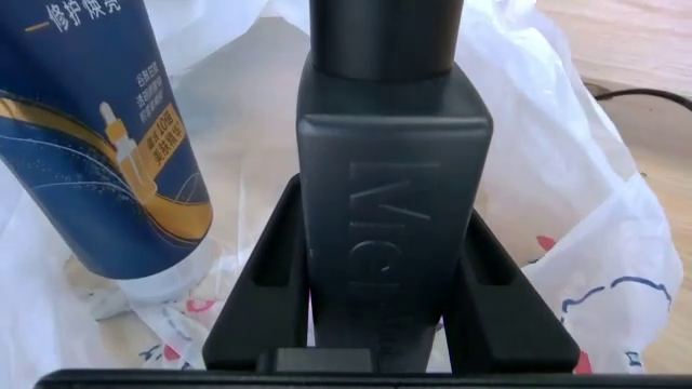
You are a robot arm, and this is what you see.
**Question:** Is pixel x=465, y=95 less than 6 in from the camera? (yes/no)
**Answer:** Yes.

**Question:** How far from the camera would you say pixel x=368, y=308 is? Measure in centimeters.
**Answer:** 8.7 cm.

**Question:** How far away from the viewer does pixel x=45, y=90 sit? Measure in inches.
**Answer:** 3.6 in.

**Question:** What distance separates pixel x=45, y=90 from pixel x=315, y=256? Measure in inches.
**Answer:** 3.2 in.

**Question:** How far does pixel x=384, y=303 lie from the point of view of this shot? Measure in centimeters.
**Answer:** 8.5 cm.

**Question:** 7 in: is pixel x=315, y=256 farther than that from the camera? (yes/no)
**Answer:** No.

